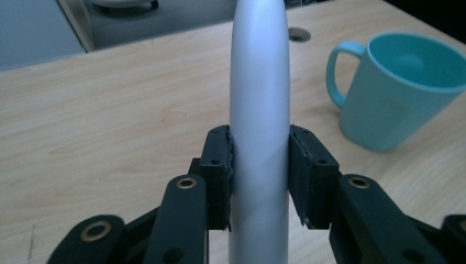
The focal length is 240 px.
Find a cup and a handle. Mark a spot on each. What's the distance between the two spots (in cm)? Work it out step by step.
Cup: at (408, 90), depth ≈ 19.3 cm
Handle: at (348, 46), depth ≈ 23.5 cm
Offset across the image ≈ 5.8 cm
Depth offset = 23.5 - 19.3 = 4.2 cm
Straight-line distance = √(offset across the image² + depth offset²) = √(5.8² + 4.2²) = 7.2 cm
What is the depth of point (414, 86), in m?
0.188
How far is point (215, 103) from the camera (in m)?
0.310
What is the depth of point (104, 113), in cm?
29.7
